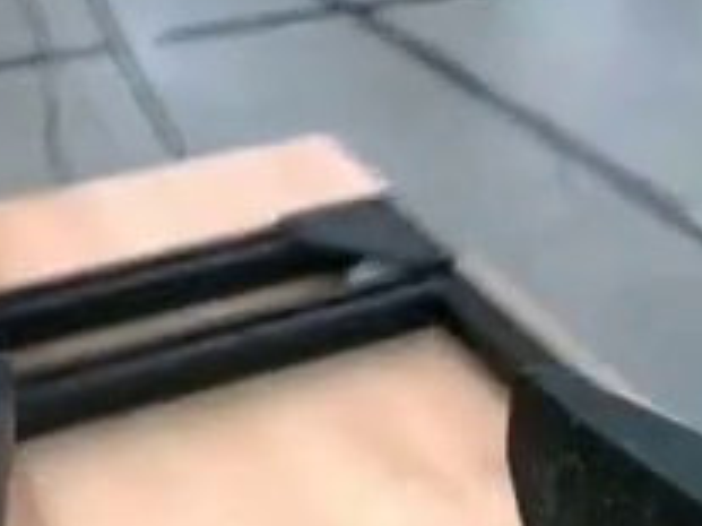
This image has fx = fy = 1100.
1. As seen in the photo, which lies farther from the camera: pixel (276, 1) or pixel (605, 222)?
pixel (276, 1)
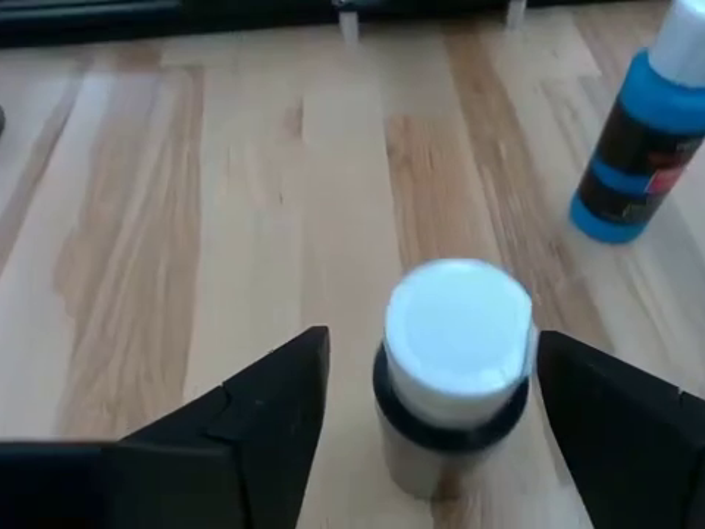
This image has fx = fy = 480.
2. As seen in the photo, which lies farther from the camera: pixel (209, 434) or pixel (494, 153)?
pixel (494, 153)
